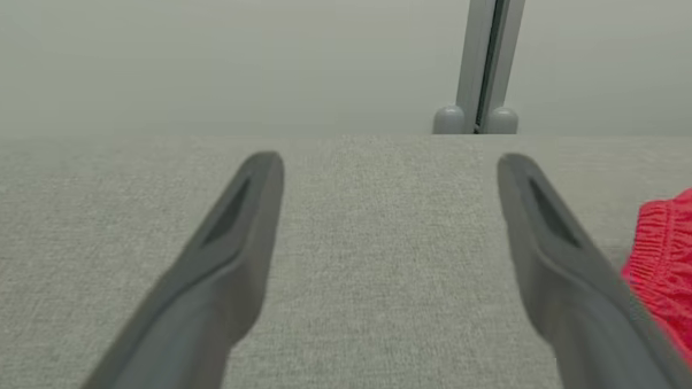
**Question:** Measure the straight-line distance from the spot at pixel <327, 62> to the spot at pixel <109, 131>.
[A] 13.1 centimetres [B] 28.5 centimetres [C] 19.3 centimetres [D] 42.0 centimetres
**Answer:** B

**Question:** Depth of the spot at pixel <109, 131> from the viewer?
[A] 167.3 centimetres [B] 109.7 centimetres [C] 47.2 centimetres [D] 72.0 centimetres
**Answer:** D

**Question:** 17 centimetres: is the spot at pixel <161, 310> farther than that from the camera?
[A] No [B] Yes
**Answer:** A

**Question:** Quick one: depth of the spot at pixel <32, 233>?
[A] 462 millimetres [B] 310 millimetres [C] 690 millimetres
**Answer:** B

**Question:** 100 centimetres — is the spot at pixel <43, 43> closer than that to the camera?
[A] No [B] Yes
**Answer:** B

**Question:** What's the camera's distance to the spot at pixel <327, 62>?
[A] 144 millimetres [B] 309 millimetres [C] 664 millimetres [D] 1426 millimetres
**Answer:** C

